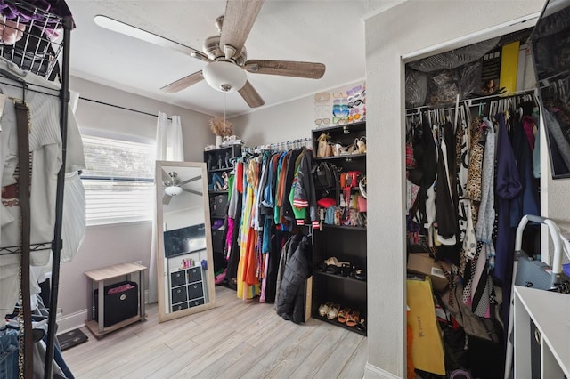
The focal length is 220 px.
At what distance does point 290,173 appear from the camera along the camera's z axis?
7.82ft

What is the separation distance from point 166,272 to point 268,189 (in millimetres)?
1393

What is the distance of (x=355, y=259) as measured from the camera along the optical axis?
2.36m

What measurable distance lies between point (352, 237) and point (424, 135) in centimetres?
120

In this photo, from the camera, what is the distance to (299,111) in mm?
2863

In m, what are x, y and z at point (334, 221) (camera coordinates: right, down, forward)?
(0.48, 0.32, 2.20)

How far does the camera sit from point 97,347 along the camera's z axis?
188 cm

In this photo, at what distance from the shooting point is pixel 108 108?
245cm

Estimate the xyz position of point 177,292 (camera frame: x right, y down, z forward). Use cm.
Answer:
(-114, 109, 238)

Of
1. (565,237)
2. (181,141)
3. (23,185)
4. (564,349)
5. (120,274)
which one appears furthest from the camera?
(181,141)

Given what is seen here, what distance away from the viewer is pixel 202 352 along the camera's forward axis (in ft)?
5.84

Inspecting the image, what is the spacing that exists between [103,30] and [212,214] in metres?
2.22

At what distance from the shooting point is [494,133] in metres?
1.45

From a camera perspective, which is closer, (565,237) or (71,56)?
(565,237)

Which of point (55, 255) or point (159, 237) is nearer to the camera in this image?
point (55, 255)

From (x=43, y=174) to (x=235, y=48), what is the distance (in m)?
1.06

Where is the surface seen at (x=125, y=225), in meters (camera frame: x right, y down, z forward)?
(-1.82, 0.41, 2.55)

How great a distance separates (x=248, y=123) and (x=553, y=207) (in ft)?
10.2

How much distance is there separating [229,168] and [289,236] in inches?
48.3

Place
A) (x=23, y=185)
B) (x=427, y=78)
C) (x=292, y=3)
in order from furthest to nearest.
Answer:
(x=427, y=78) > (x=292, y=3) > (x=23, y=185)

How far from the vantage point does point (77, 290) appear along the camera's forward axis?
2227mm

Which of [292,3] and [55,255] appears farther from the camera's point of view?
[292,3]

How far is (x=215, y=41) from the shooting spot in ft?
4.42
